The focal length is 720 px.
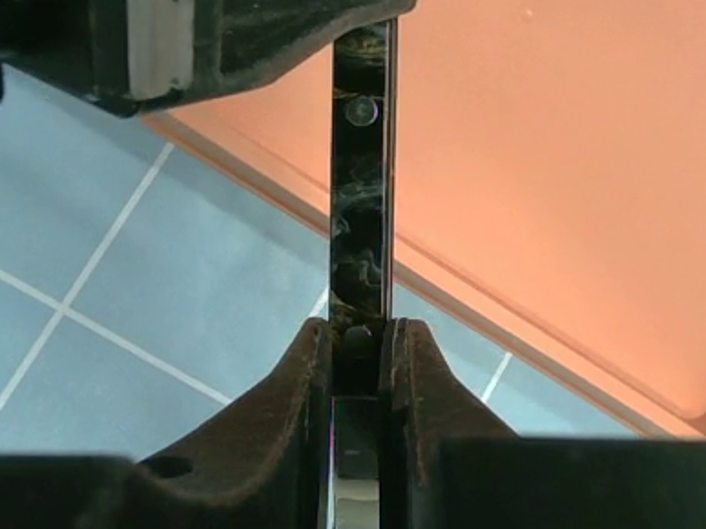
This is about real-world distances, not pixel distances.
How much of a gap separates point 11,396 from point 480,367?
182mm

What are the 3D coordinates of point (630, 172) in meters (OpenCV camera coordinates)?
(0.118, -0.039, 0.295)

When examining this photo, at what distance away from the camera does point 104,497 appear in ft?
0.110

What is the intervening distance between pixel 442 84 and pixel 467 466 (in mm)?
259

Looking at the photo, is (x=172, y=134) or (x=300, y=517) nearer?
(x=300, y=517)

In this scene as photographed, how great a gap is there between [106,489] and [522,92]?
0.908 ft

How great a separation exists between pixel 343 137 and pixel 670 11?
0.228 meters

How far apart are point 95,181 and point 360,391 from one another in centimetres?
17.7

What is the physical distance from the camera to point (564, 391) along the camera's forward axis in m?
0.310

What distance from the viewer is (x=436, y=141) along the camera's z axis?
0.922 feet

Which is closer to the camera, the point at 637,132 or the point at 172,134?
the point at 172,134

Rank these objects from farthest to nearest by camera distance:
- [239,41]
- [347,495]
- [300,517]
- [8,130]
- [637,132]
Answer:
[637,132]
[8,130]
[347,495]
[239,41]
[300,517]

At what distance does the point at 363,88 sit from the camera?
0.435 feet

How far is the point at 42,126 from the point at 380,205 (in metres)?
0.184

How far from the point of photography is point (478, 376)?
0.995ft

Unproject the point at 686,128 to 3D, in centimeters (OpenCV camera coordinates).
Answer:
(14.5, -5.9, 29.9)

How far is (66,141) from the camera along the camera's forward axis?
0.894 feet

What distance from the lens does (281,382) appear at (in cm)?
10.6

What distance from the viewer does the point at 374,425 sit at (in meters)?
0.137

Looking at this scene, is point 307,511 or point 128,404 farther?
point 128,404

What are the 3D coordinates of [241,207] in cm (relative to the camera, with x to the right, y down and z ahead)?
(-4.3, -2.3, 28.4)

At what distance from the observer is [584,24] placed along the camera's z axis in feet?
0.950

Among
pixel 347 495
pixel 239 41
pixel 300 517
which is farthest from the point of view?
pixel 347 495
